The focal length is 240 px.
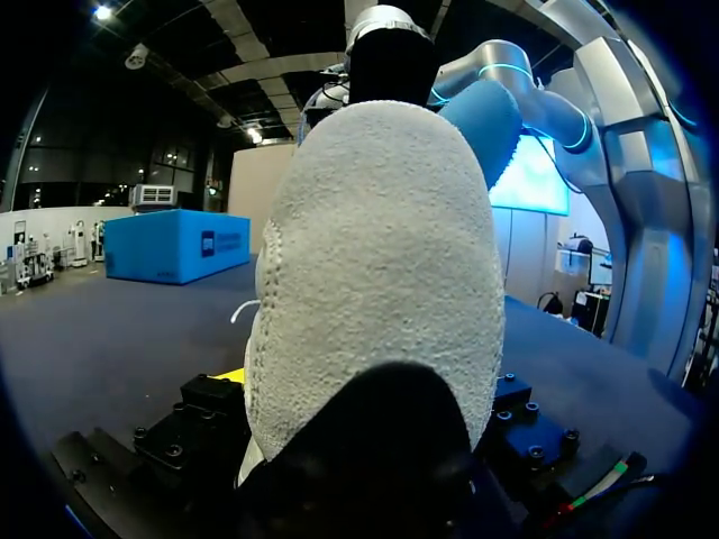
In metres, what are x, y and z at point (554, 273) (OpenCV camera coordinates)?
(2.389, -0.018, 2.159)

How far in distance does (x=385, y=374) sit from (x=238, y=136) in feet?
23.79

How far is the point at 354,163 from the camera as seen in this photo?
67 millimetres

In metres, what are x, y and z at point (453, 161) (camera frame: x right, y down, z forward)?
(0.032, -0.038, 0.069)

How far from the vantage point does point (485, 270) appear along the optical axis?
0.06 m

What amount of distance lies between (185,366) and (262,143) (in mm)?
6773

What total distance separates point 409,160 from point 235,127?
707.9cm

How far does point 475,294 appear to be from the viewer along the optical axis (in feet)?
0.20

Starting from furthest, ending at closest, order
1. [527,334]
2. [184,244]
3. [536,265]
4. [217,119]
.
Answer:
[217,119]
[536,265]
[184,244]
[527,334]

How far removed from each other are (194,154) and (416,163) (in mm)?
6930

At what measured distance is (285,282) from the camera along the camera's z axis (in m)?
0.06

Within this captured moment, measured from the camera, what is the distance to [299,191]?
2.71 inches

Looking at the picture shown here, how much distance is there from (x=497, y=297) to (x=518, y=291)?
2.78 m

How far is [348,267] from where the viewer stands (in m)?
0.06

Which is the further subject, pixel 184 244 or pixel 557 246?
pixel 557 246

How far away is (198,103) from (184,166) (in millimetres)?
1663

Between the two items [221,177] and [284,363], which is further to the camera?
[221,177]

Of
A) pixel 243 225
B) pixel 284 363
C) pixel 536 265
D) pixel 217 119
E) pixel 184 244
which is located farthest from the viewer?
pixel 217 119

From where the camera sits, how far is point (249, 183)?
7.734 feet

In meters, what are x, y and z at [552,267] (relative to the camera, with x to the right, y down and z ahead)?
(2.355, -0.086, 2.170)

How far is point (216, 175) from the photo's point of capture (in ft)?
17.05

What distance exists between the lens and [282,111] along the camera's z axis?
4368 mm
